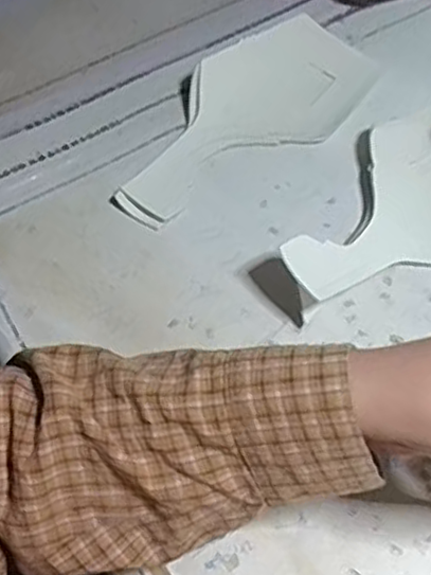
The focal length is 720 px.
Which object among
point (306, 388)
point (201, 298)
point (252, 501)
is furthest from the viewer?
point (201, 298)

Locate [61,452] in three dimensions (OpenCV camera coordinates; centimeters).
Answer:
(-6.1, 6.6, 28.1)

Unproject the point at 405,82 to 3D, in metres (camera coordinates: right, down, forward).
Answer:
(0.127, -0.138, 0.495)

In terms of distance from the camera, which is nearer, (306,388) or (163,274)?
(306,388)

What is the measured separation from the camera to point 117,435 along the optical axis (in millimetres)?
279

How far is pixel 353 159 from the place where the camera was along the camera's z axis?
459 mm

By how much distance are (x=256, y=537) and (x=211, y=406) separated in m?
0.101

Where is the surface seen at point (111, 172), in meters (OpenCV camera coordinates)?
(-0.066, -0.073, 0.455)

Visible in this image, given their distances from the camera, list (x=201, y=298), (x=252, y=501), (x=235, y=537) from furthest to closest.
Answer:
(x=201, y=298)
(x=235, y=537)
(x=252, y=501)

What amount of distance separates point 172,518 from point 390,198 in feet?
0.775

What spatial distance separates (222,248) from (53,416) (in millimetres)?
178

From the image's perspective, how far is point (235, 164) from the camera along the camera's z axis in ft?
1.500

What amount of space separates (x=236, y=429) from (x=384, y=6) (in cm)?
39.3

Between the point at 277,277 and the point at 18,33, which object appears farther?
the point at 18,33

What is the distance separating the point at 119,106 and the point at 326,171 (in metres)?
0.146

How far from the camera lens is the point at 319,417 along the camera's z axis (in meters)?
0.251

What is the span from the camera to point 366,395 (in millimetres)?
244

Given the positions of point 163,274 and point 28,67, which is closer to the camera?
point 163,274

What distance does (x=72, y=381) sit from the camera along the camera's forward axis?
0.964 ft

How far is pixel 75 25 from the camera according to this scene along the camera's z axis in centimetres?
53.0

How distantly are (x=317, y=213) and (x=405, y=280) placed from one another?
0.221 feet

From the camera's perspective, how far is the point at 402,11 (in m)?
0.536

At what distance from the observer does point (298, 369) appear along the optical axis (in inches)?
10.09
